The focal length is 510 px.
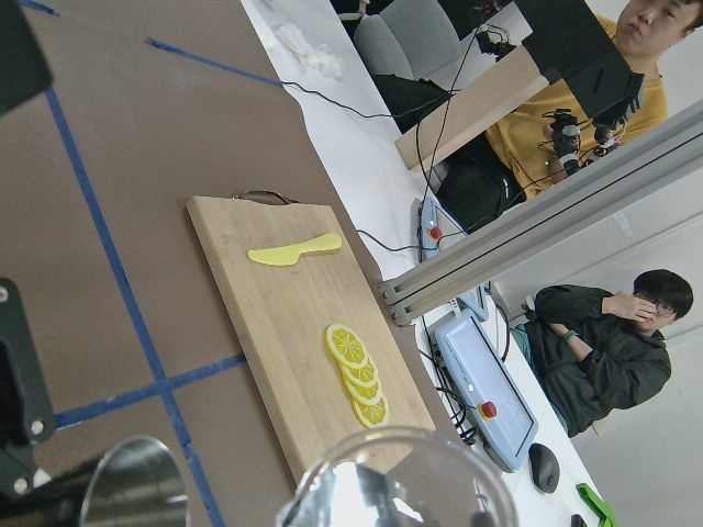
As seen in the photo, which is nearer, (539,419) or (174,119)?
(174,119)

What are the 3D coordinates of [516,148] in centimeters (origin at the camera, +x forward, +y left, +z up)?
(159.2, -51.3, 35.4)

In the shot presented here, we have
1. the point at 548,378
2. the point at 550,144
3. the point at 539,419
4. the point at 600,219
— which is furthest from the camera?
the point at 548,378

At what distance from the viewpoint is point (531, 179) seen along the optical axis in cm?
164.4

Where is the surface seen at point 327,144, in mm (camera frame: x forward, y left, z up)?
(1080, 53, 250)

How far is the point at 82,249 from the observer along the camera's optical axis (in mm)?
412

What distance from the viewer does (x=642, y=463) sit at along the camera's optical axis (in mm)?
2309

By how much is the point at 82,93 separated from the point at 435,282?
0.455 m

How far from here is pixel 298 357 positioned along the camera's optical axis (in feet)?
1.678

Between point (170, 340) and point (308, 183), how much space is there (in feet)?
1.170

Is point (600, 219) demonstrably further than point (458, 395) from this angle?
No

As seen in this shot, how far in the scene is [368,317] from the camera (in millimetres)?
642

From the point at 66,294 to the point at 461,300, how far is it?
87.4 cm

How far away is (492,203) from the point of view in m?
1.563

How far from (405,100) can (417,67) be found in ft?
3.092

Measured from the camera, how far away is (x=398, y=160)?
4.380ft

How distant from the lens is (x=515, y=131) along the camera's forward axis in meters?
1.578

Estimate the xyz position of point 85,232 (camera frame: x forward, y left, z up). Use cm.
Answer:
(42.1, 22.2, 2.4)

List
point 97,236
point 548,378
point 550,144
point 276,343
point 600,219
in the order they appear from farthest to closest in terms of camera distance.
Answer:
point 548,378, point 550,144, point 600,219, point 276,343, point 97,236

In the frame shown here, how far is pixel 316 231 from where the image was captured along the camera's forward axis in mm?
648

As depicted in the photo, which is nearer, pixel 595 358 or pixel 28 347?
pixel 28 347

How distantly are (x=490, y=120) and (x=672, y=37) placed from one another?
0.549m

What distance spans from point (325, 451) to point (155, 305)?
0.204 metres
